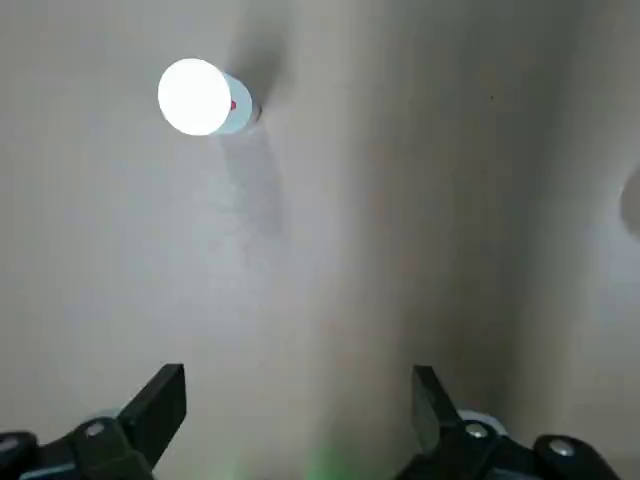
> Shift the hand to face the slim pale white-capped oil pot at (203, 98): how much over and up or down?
Correction is 0.091 m to the left and 0.149 m up.
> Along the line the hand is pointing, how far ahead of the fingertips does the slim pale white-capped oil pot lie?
That'd be 0.176 m.
